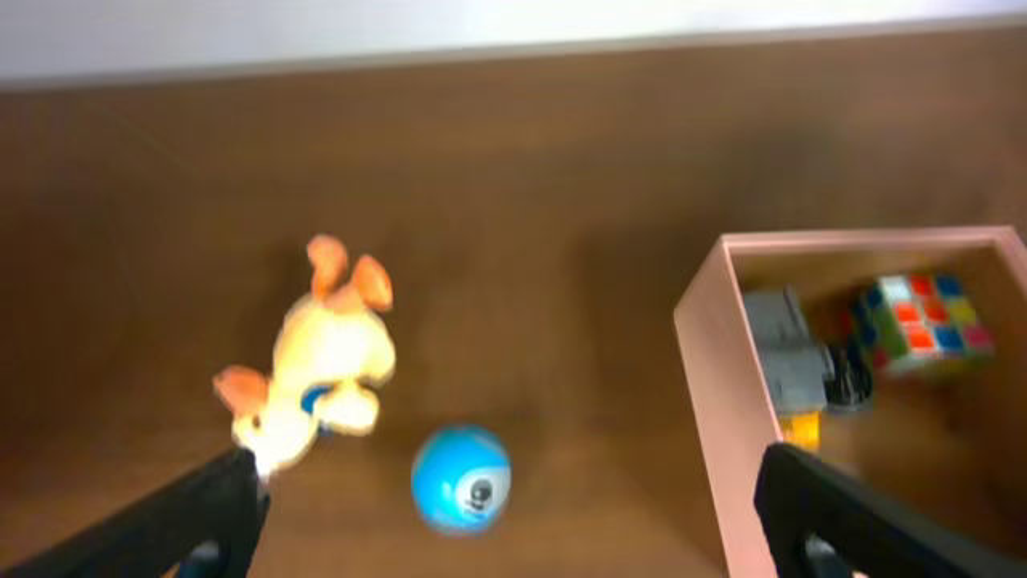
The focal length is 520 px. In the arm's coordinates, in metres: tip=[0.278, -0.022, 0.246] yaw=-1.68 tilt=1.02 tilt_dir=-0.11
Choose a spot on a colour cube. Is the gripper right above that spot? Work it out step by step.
Colour cube: at (918, 329)
Going straight down, the gripper lands at: (509, 572)
Gap right in the image ≈ 0.264 m
Gap up in the image ≈ 0.137 m
Image right, in the arm's axes = (cos(yaw), sin(yaw)) = (cos(-1.68), sin(-1.68)) = (-0.109, -0.994)
Image up, in the arm's axes = (-sin(yaw), cos(yaw)) = (0.994, -0.109)
Move = gap right * image right + gap up * image up = 0.264 * (-0.109, -0.994) + 0.137 * (0.994, -0.109) = (0.107, -0.277) m
New position = tip + move = (0.278, -0.022) + (0.107, -0.277) = (0.385, -0.299) m
Length of the move = sqrt(0.107^2 + (-0.277)^2) = 0.297 m
Lined up (within 0.02 m)? 0.297 >= 0.02, so no
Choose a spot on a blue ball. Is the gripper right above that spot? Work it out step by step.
Blue ball: at (461, 464)
Going straight down, the gripper lands at: (509, 572)
Gap right in the image ≈ -0.028 m
Gap up in the image ≈ 0.049 m
Image right, in the arm's axes = (cos(yaw), sin(yaw)) = (cos(-1.68), sin(-1.68)) = (-0.109, -0.994)
Image up, in the arm's axes = (-sin(yaw), cos(yaw)) = (0.994, -0.109)
Move = gap right * image right + gap up * image up = -0.028 * (-0.109, -0.994) + 0.049 * (0.994, -0.109) = (0.052, 0.022) m
New position = tip + move = (0.278, -0.022) + (0.052, 0.022) = (0.330, 0.000) m
Length of the move = sqrt(0.052^2 + 0.022^2) = 0.056 m
Lined up (within 0.02 m)? 0.056 >= 0.02, so no
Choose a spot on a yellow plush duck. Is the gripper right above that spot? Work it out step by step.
Yellow plush duck: at (332, 345)
Going straight down, the gripper lands at: (509, 572)
Gap right in the image ≈ -0.112 m
Gap up in the image ≈ 0.121 m
Image right, in the arm's axes = (cos(yaw), sin(yaw)) = (cos(-1.68), sin(-1.68)) = (-0.109, -0.994)
Image up, in the arm's axes = (-sin(yaw), cos(yaw)) = (0.994, -0.109)
Move = gap right * image right + gap up * image up = -0.112 * (-0.109, -0.994) + 0.121 * (0.994, -0.109) = (0.132, 0.098) m
New position = tip + move = (0.278, -0.022) + (0.132, 0.098) = (0.410, 0.076) m
Length of the move = sqrt(0.132^2 + 0.098^2) = 0.164 m
Lined up (within 0.02 m)? 0.164 >= 0.02, so no
